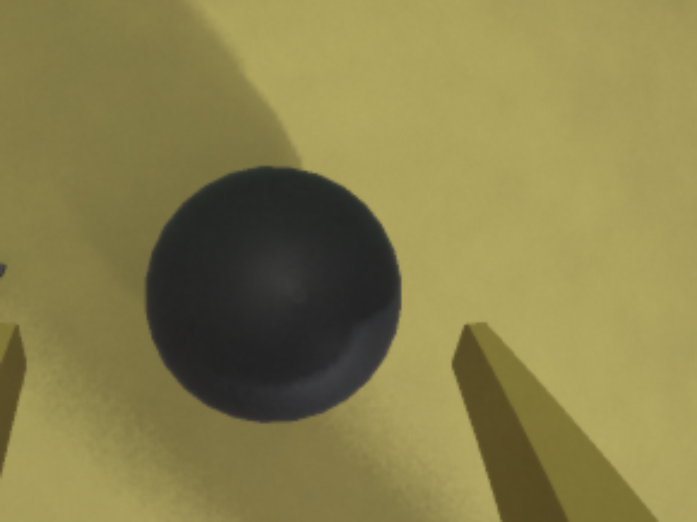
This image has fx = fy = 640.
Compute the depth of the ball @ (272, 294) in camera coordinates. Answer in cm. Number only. 13.3
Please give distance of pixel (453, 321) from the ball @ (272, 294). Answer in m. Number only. 0.099
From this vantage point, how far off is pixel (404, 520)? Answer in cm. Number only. 20.9
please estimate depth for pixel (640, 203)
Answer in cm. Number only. 24.2
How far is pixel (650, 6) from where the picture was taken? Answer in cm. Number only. 25.3
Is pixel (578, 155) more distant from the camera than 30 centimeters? no
